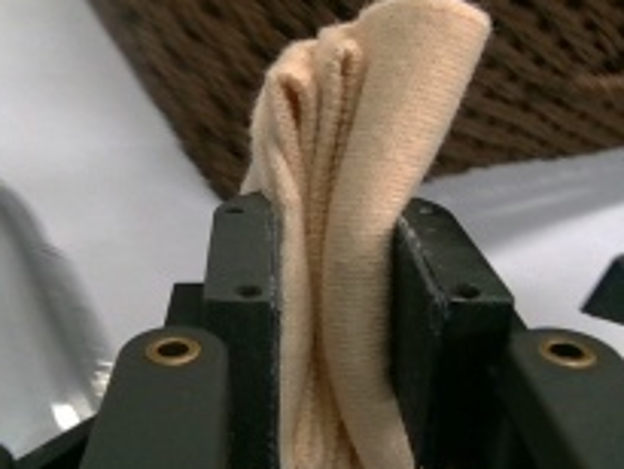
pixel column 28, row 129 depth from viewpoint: 19.1 centimetres
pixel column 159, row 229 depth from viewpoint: 19.5 centimetres
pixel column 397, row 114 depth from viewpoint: 9.5 centimetres
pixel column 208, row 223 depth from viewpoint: 20.8 centimetres
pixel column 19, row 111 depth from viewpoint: 19.3 centimetres
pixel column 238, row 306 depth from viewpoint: 7.7 centimetres
